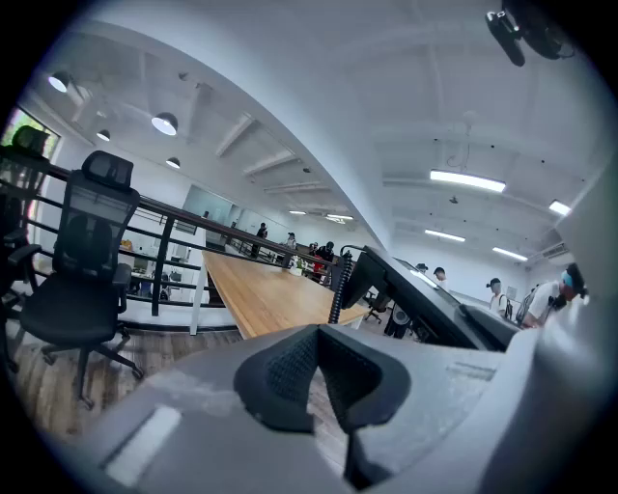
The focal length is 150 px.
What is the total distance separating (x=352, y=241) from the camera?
591.2 cm

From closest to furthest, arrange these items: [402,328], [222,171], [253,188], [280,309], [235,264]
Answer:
[280,309]
[235,264]
[402,328]
[222,171]
[253,188]

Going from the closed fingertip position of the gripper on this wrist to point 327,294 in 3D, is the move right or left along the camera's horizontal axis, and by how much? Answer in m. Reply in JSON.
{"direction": "right", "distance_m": 0.115}

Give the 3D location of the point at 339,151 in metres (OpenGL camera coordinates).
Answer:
(0.407, 1.490, -1.940)

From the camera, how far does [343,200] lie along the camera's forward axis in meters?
2.530

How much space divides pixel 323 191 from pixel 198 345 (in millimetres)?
5411

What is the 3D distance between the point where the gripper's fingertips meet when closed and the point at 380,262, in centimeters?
11.3

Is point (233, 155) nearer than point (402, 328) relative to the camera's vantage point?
No

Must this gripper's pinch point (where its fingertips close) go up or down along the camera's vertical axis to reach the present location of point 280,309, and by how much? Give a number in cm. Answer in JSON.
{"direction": "down", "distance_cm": 19.4}

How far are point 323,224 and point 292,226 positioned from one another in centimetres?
153.8

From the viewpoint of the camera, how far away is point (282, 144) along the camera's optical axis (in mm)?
3476

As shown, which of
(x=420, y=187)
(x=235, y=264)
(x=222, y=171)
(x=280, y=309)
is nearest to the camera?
(x=280, y=309)

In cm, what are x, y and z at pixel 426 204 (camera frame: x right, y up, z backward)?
(323.5, 131.4, -342.1)

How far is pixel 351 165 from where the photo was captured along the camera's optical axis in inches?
88.78

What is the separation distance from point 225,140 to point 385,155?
16.407ft

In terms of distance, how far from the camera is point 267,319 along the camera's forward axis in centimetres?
45.4

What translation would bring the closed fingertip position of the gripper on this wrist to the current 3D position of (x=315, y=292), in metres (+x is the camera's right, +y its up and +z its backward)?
(0.012, -0.266, -0.945)

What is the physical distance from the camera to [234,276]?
73.0cm

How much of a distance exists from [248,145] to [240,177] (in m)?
2.013

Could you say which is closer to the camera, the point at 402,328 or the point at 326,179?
the point at 326,179

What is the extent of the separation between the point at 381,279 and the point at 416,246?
234.27 inches

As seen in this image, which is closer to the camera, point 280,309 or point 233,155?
point 280,309

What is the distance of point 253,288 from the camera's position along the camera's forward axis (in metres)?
0.679

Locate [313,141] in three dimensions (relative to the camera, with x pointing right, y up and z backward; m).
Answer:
(0.010, 1.334, -1.536)

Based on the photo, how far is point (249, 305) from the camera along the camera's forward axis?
500mm

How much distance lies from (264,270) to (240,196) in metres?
6.098

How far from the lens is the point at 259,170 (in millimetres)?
5006
